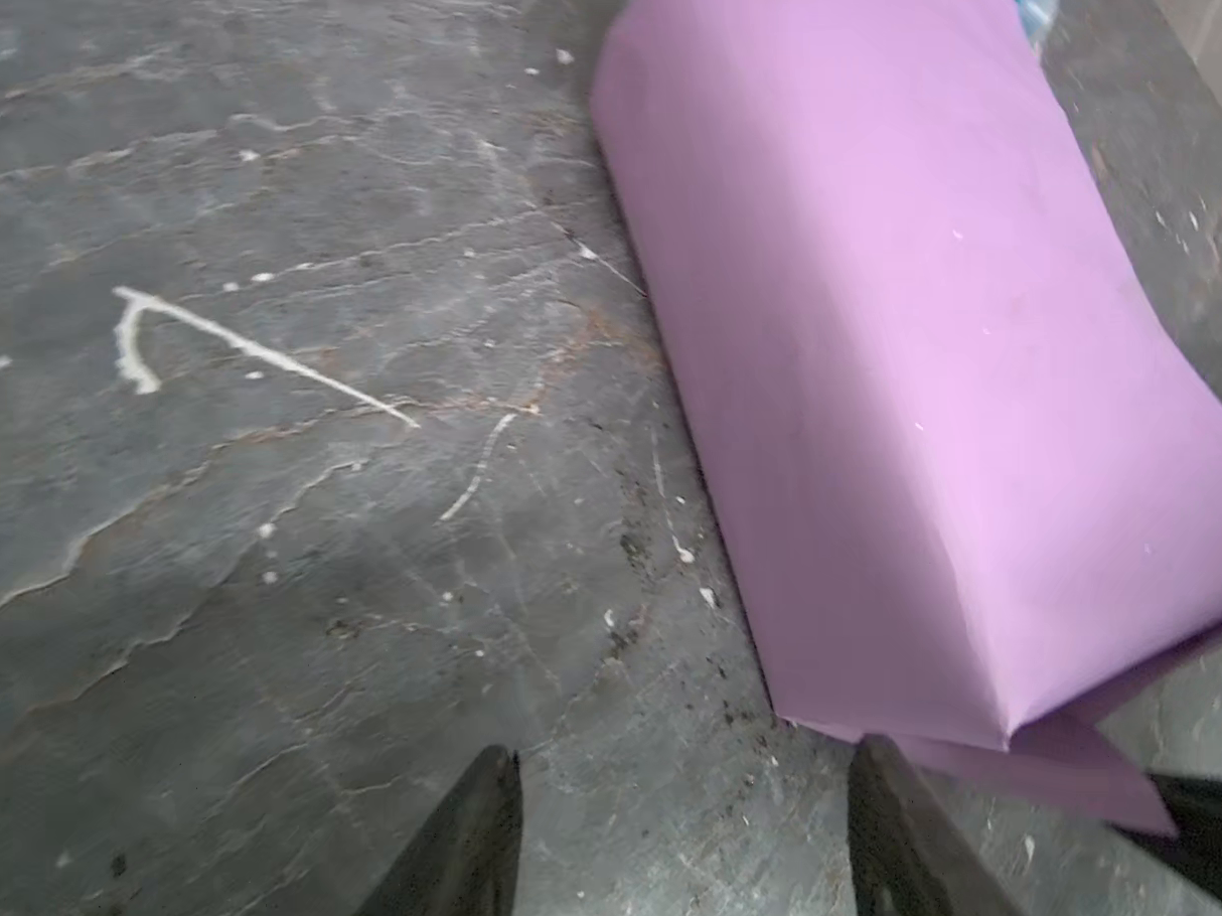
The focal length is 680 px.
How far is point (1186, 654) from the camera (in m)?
0.16
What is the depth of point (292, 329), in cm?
16.8
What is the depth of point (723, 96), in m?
0.17
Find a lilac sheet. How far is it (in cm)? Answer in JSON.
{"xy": [1002, 507], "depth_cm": 14.8}
